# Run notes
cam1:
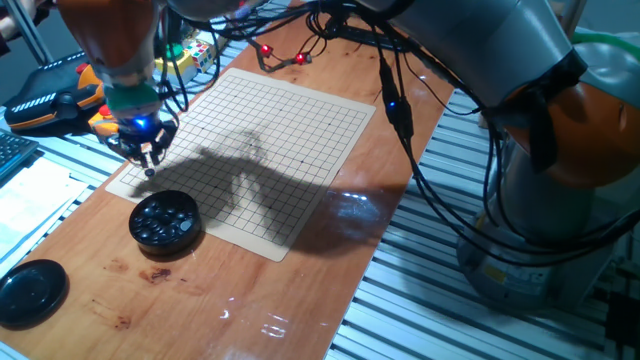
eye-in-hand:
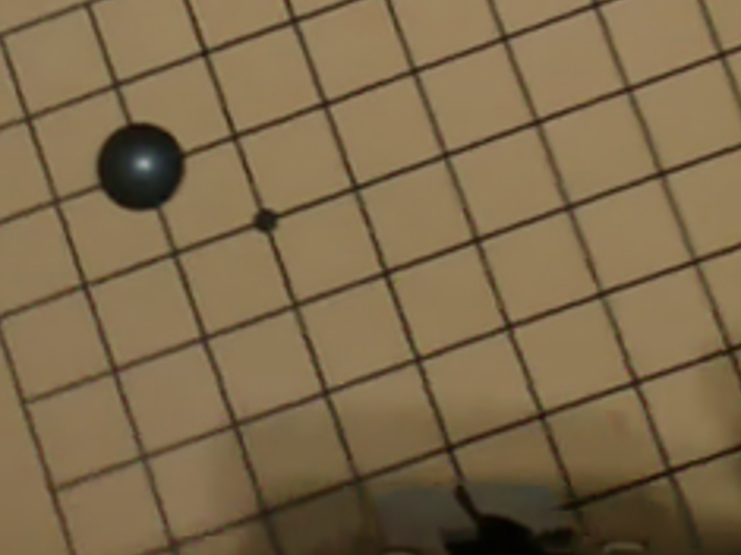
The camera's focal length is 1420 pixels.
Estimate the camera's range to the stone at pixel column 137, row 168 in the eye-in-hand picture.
35.3cm
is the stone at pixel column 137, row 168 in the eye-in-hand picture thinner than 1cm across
No
